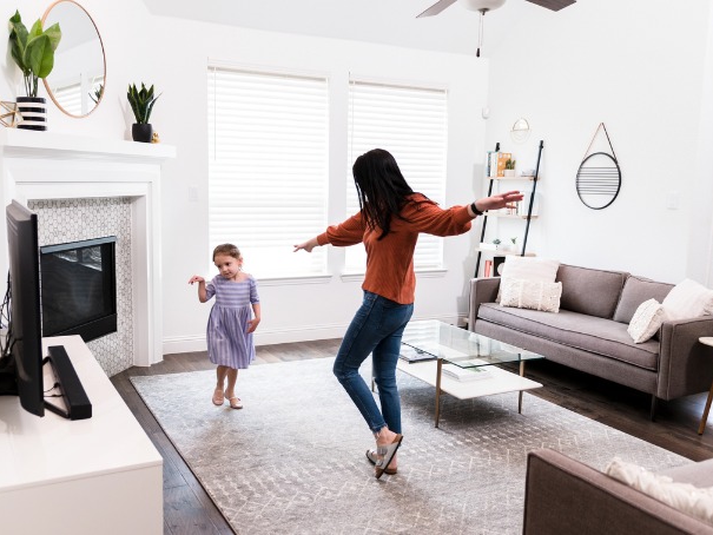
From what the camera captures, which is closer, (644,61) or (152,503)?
(152,503)

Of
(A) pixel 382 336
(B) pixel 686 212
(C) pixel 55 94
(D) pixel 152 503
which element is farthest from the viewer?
(B) pixel 686 212

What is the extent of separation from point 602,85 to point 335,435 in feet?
11.4

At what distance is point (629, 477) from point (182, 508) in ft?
5.91

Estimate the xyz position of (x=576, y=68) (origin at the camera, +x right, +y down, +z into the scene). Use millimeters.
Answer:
(1770, -1596, 5404)

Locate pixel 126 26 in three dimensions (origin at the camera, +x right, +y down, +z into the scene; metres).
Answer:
(-1.55, -1.63, 4.48)

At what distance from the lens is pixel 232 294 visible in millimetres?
3705

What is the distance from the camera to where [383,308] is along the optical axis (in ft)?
9.30

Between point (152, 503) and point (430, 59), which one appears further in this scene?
point (430, 59)

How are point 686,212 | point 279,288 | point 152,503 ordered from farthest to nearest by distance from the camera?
1. point 279,288
2. point 686,212
3. point 152,503

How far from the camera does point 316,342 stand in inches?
221

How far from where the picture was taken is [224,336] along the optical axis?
371 cm

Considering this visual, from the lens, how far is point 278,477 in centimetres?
299

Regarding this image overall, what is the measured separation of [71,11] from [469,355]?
2988mm

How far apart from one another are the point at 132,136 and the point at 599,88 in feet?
11.5

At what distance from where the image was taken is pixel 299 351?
527 centimetres

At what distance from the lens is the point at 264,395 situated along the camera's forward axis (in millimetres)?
4130

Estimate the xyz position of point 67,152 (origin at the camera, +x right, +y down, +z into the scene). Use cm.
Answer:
(-157, -62, 360)

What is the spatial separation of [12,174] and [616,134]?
413 cm

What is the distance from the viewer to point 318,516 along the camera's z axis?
104 inches

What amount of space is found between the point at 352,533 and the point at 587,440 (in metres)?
1.60

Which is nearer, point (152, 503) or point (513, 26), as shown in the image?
point (152, 503)

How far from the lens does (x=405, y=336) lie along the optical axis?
13.6 feet
